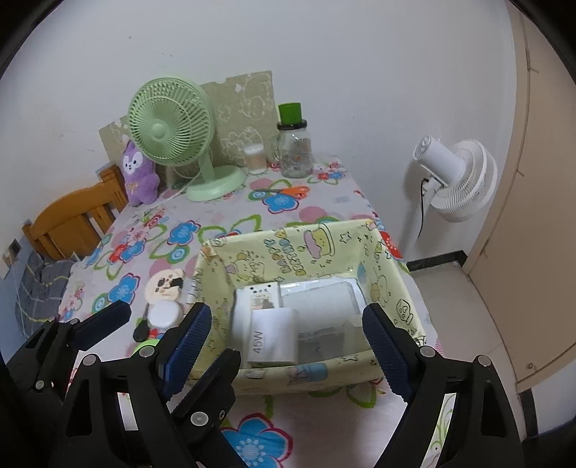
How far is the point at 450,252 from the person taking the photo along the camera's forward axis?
1.089 m

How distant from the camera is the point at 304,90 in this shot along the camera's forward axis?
508 millimetres

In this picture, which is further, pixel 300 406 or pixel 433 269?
pixel 433 269

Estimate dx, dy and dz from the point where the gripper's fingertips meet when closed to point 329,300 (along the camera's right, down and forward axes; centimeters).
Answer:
(4.6, 2.2, 10.3)

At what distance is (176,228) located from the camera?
45.2 cm

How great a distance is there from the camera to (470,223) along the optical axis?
904mm

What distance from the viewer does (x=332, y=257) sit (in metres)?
0.264

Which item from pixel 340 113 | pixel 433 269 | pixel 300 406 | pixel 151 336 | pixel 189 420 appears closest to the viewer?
pixel 189 420

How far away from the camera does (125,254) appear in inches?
16.21

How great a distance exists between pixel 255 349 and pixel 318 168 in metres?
0.504

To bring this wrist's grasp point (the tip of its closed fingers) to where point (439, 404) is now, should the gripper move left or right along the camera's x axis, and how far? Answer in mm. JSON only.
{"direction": "right", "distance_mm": 45}

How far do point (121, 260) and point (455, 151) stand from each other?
3.205 ft

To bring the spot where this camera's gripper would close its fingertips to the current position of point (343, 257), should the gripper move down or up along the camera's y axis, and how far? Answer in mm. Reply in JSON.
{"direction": "up", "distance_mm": 23}

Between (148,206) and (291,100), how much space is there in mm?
518

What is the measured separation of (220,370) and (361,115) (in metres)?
0.708

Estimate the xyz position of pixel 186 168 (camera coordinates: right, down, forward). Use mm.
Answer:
(-319, -252, 628)

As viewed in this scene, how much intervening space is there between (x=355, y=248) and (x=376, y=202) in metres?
0.610

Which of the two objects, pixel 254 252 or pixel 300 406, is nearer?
pixel 300 406

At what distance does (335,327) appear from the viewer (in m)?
0.214

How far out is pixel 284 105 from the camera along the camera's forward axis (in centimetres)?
42.9

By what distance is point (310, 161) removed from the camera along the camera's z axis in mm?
521

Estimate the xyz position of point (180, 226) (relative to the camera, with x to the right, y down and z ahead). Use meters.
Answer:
(-0.236, -0.046, 0.455)

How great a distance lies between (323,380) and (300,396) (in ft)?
0.298

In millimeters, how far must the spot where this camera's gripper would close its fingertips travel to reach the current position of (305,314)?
106

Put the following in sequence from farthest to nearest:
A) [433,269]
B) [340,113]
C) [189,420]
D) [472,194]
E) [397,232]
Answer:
[433,269]
[397,232]
[340,113]
[472,194]
[189,420]

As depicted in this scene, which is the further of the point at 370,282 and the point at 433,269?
the point at 433,269

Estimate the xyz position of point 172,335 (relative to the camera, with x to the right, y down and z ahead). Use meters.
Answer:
(-0.049, 0.038, 0.082)
